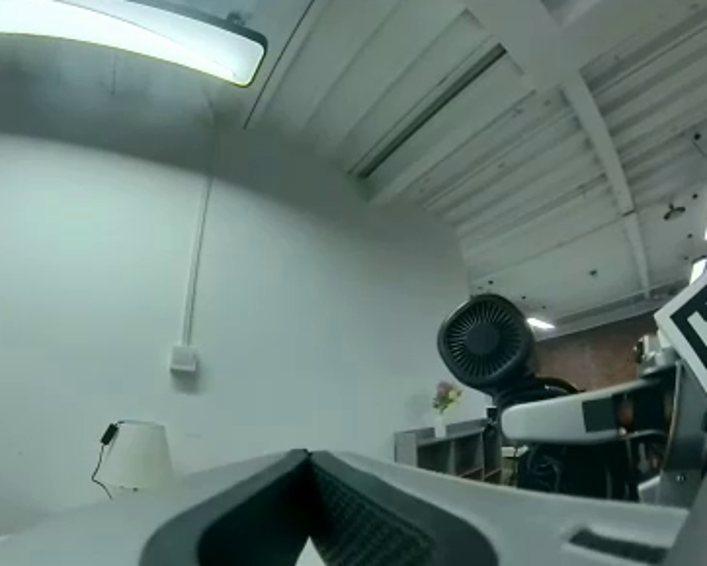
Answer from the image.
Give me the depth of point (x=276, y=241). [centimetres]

Depth: 134.8 centimetres.

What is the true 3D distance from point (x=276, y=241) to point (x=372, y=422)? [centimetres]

It comes to 97.3 centimetres.

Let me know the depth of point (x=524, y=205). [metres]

Roughly 2.400 metres.

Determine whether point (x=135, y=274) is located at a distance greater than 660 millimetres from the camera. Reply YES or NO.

YES.

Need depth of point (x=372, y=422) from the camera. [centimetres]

130.3 centimetres.

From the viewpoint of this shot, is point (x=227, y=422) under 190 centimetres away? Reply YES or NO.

YES.

